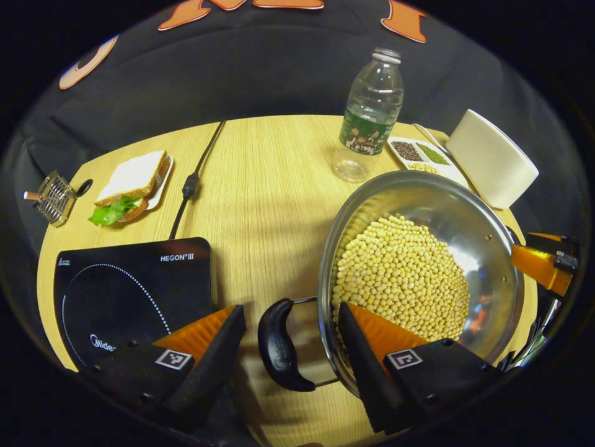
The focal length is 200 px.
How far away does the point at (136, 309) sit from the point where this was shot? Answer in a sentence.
The camera is separated from the point at (136, 309) by 10.7 cm.
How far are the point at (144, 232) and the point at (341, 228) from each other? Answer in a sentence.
The point at (144, 232) and the point at (341, 228) are 23.6 cm apart.
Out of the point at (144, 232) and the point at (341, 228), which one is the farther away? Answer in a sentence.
Given the point at (144, 232) and the point at (341, 228), the farther one from the lens is the point at (144, 232).
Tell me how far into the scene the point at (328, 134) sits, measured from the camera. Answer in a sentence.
The image puts the point at (328, 134) at a depth of 34.2 cm.
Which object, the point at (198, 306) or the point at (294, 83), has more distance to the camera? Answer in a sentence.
Between the point at (198, 306) and the point at (294, 83), the more distant from the lens is the point at (294, 83).
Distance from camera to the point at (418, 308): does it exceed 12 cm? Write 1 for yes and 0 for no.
1
